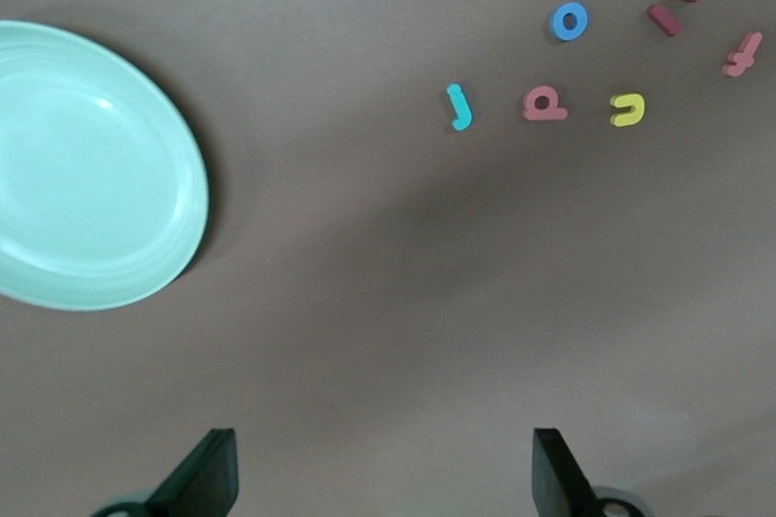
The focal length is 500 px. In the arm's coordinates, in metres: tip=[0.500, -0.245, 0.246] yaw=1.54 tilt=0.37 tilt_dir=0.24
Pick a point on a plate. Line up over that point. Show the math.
Plate: pixel (105, 176)
Going straight down, the gripper lands at: (370, 194)
Error right in the picture ≈ -0.189 m
Error up in the picture ≈ 0.026 m
Picture right, in the arm's axes = (cos(yaw), sin(yaw)) = (cos(1.54), sin(1.54)) = (0.031, 1.000)
Picture up, in the arm's axes = (-sin(yaw), cos(yaw)) = (-1.000, 0.031)
Move = error right * picture right + error up * picture up = -0.189 * (0.031, 1.000) + 0.026 * (-1.000, 0.031) = (-0.032, -0.188) m
New position = tip + move = (0.500, -0.245) + (-0.032, -0.188) = (0.468, -0.433) m
Length of the move = sqrt((-0.032)^2 + (-0.188)^2) = 0.191 m
Already lined up (within 0.02 m)? 0.191 >= 0.02, so no
